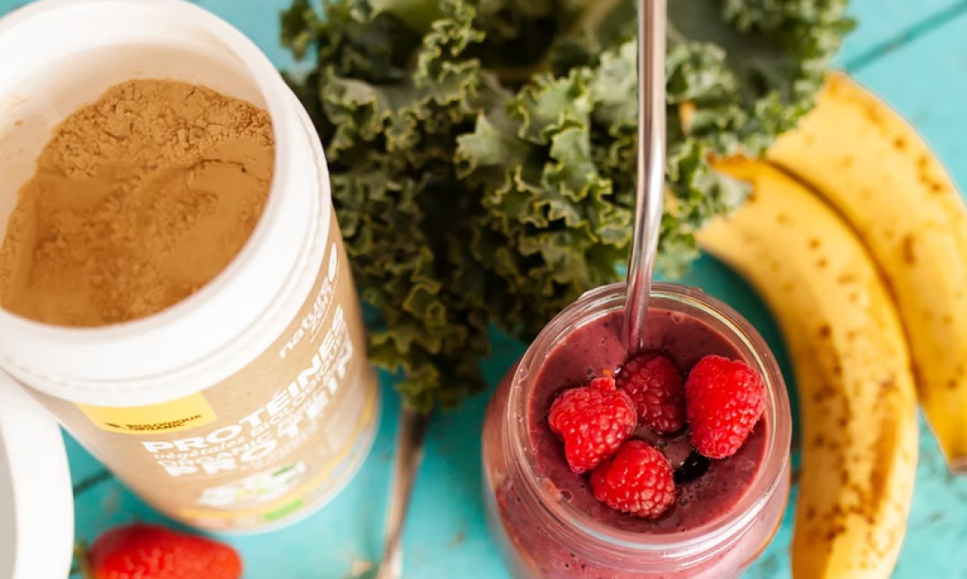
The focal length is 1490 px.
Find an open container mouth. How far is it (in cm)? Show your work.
Location: (632, 540)
Opposite edges: (582, 556), (725, 304)
Size in pixels = sqrt((725 - 582)^2 + (556 - 304)^2) = 290 px
Real size: about 6.9 cm
Depth = focal length * real size / size in pixels = 1490 * 6.9 / 290 = 35.5 cm
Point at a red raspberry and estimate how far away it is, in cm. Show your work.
Location: (723, 404)
Opposite edges: (714, 457), (729, 360)
Size in pixels = sqrt((729 - 714)^2 + (457 - 360)^2) = 98 px
Real size: about 2.3 cm
Depth = focal length * real size / size in pixels = 1490 * 2.3 / 98 = 35.0 cm
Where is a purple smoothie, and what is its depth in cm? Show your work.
Location: (609, 356)
Opposite edges: (565, 338), (723, 510)
Size in pixels = sqrt((723 - 565)^2 + (510 - 338)^2) = 234 px
Real size: about 5.7 cm
Depth = focal length * real size / size in pixels = 1490 * 5.7 / 234 = 36.3 cm
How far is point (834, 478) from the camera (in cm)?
42.0
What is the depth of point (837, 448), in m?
0.425
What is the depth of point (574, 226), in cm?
40.6
